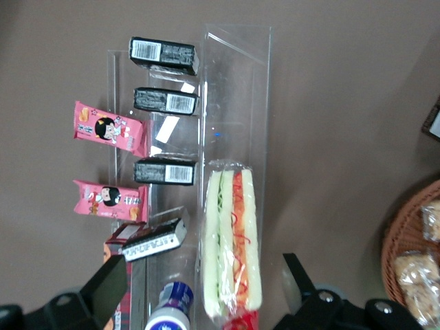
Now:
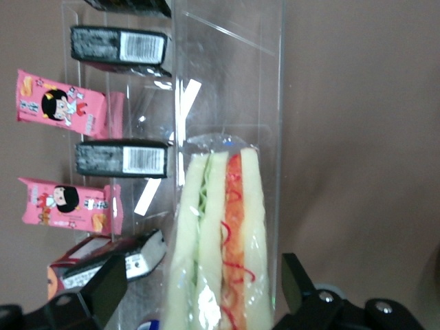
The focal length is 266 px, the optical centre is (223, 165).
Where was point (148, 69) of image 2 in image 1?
[182, 115]
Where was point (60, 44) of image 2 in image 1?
[101, 77]
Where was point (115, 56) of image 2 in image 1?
[163, 107]
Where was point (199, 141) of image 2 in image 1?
[215, 164]
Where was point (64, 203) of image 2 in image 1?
[109, 199]
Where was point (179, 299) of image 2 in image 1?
[211, 252]
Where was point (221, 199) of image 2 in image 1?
[230, 199]
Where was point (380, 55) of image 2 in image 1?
[338, 96]
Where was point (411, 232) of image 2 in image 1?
[357, 222]
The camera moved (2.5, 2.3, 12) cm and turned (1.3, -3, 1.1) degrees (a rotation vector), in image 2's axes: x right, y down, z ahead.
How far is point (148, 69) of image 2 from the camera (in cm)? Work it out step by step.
Match in image 1: (182, 115)
Lens distortion: small
With the camera's turn undone = (182, 115) rotated by (-1.3, 3, -1.1) degrees = (195, 122)
Disparity in y = 122 − 69 = 53 px
Pixels from centre = 122 − 165 = -43 px
Depth = (focal length × move down − pixels from centre × move ahead) / disparity = (266 × 2.3 − (-43) × 12) / 53 = (611.8 − (-516)) / 53 = 1127.8 / 53 = 21.3 cm
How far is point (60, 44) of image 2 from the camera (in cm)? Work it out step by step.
Match in image 1: (101, 77)
Lens distortion: small
With the camera's turn undone = (101, 77) rotated by (-1.3, 3, -1.1) degrees = (117, 88)
Disparity in x = 117 − 60 = 57 px
Pixels from centre = 117 − 223 = -106 px
Depth = (focal length × move right − pixels from centre × move ahead) / disparity = (266 × 2.5 − (-106) × 12) / 57 = (665 − (-1272)) / 57 = 1937 / 57 = 34.0 cm
